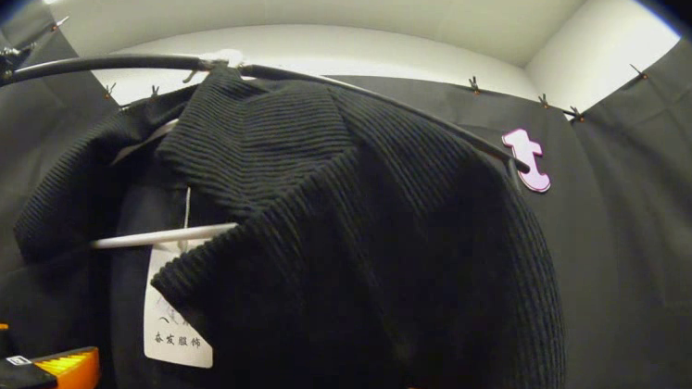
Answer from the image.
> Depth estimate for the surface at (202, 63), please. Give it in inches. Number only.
8.4
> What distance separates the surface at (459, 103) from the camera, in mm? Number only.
1060
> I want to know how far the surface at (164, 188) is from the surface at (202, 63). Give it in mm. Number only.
131
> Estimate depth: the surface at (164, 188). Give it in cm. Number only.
17.5
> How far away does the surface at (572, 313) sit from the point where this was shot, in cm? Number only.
68.7
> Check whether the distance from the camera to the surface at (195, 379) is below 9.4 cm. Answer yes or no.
No.
